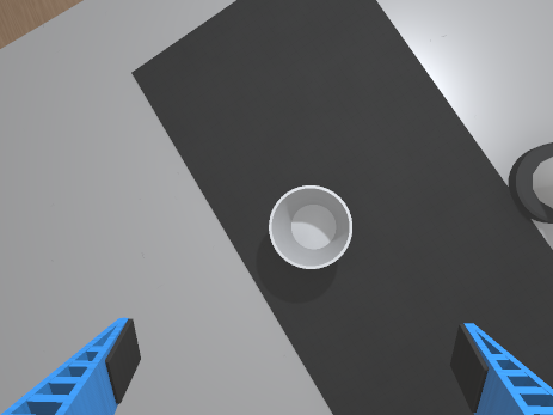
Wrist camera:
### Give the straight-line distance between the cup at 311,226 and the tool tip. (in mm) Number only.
358

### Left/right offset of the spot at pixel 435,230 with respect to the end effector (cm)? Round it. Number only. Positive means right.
17

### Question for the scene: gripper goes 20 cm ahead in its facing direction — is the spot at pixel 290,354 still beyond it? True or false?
True

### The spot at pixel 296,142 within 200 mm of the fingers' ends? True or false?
False

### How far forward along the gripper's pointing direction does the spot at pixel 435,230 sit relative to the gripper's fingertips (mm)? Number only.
320

